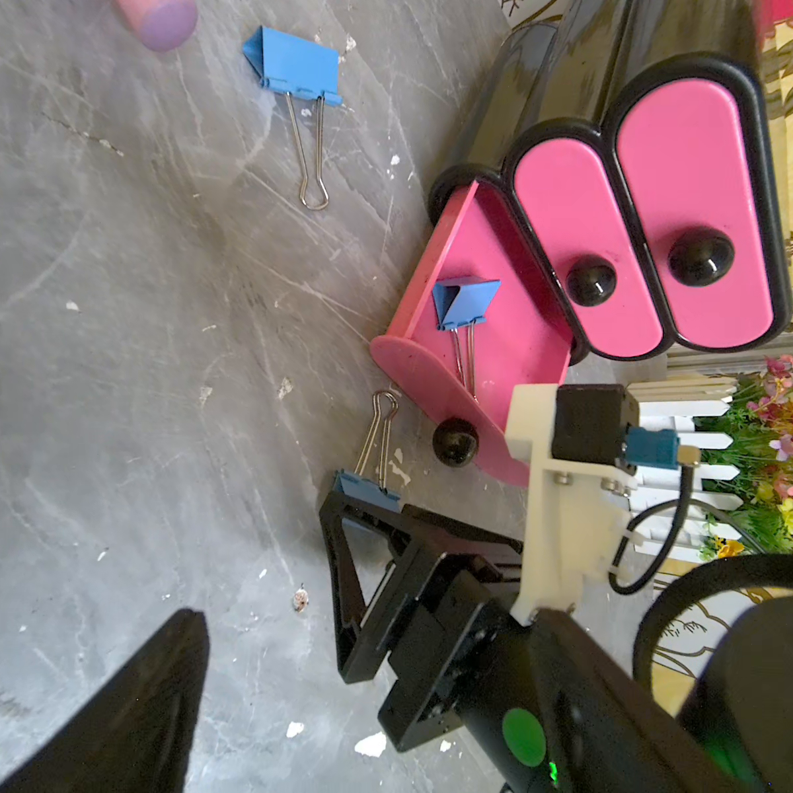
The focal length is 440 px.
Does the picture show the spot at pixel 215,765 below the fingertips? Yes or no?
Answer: yes
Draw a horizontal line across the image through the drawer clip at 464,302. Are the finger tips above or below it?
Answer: below
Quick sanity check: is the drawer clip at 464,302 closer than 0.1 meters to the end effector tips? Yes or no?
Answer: no
